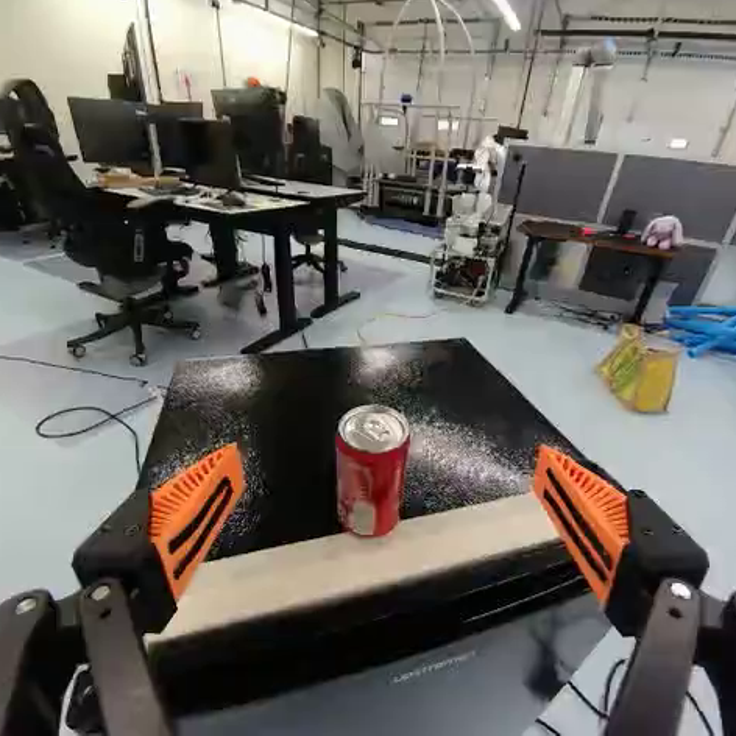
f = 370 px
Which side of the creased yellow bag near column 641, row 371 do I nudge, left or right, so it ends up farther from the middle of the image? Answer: Left
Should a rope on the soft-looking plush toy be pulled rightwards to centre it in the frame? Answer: No
